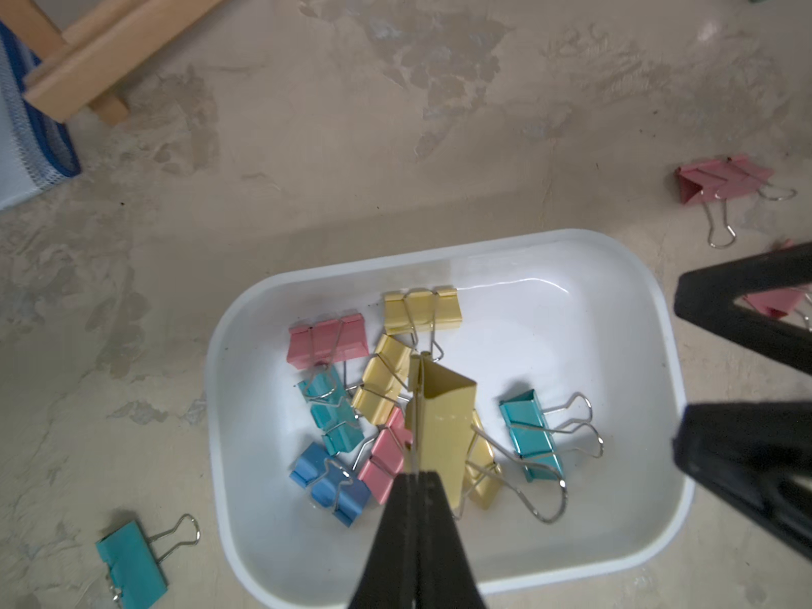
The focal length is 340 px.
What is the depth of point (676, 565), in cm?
23.0
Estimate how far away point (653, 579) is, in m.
0.229
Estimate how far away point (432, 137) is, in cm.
24.1
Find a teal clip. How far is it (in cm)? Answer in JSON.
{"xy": [139, 586], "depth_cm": 21.4}
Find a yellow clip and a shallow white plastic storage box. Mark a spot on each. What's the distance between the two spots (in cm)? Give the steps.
Yellow clip: pixel (379, 390), depth ~ 21.8 cm
Shallow white plastic storage box: pixel (565, 328), depth ~ 23.4 cm
Difference across the image ~ 13.1 cm
Depth difference = 23.4 - 21.8 = 1.6 cm
Straight-line distance = sqrt(difference across the image**2 + depth difference**2) = sqrt(13.1**2 + 1.6**2) = 13.2 cm
